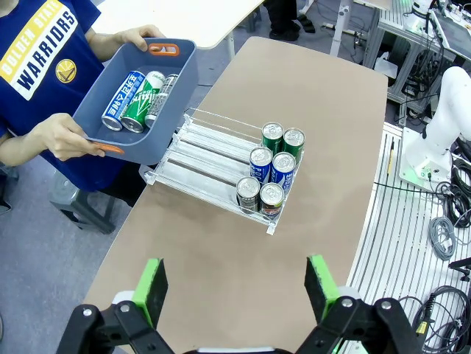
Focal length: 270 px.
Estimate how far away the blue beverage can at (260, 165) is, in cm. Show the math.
Physical size ≈ 4.4 cm
Edge pixels: (250, 165), (270, 165)
Size in pixels = 270 - 250 = 20 px
Depth = focal length * physical size / size in pixels = 270 * 4.4 / 20 = 59.4 cm
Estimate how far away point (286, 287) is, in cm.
58.7
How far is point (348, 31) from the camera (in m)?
2.401
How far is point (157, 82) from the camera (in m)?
0.553
